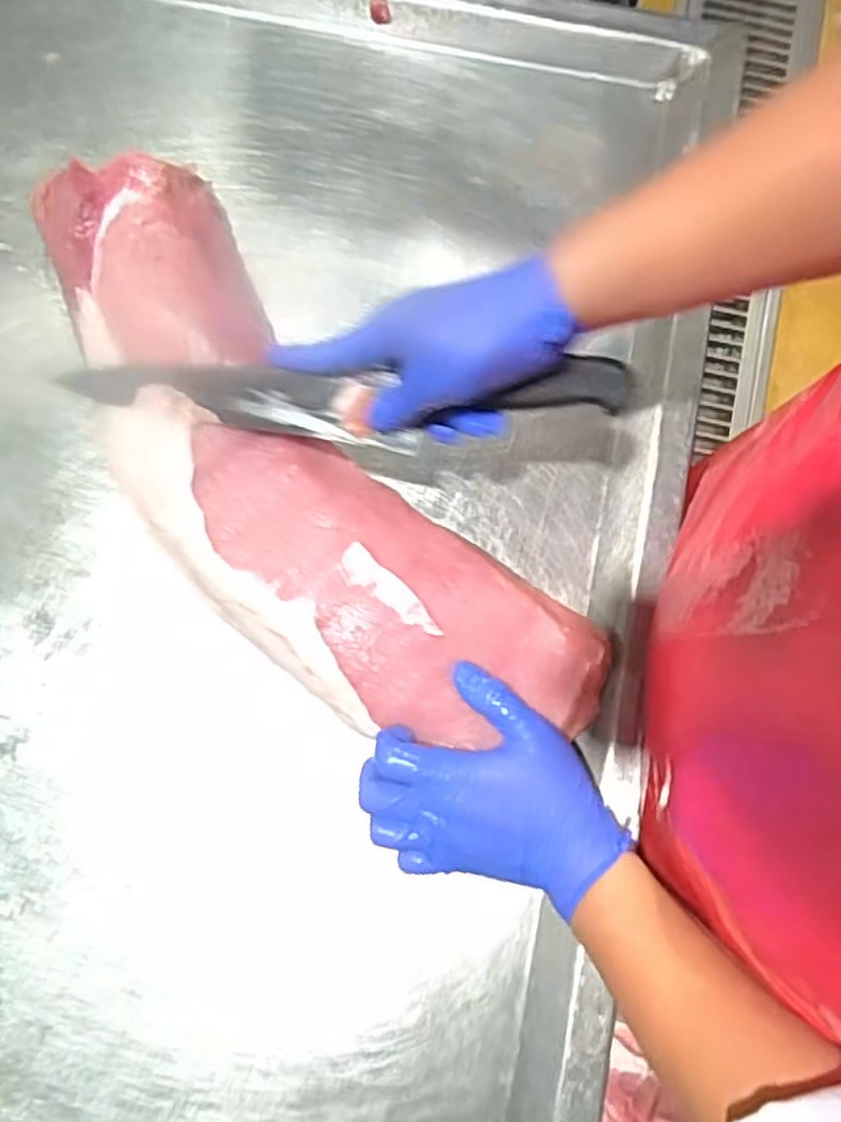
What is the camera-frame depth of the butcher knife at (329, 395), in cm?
47.2
